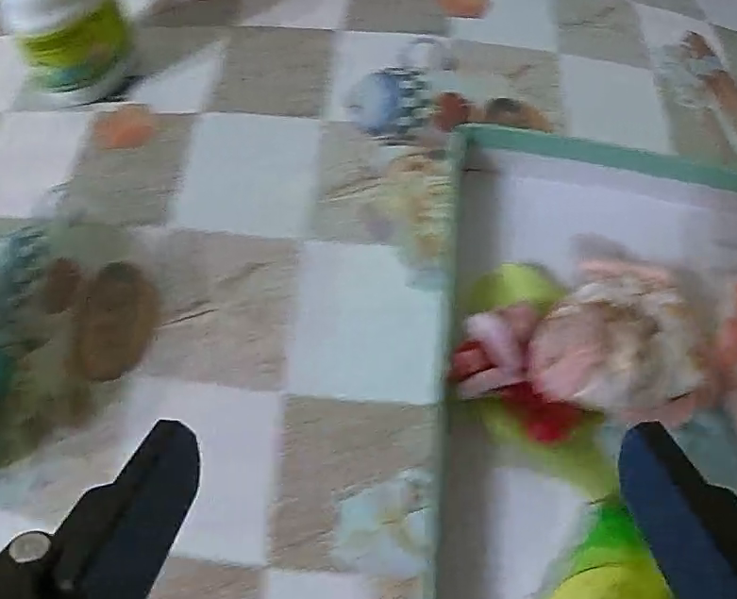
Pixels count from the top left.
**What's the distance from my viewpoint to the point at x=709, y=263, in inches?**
9.7 in

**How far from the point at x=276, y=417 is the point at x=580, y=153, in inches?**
6.8 in

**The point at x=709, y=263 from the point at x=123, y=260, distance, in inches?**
10.8 in

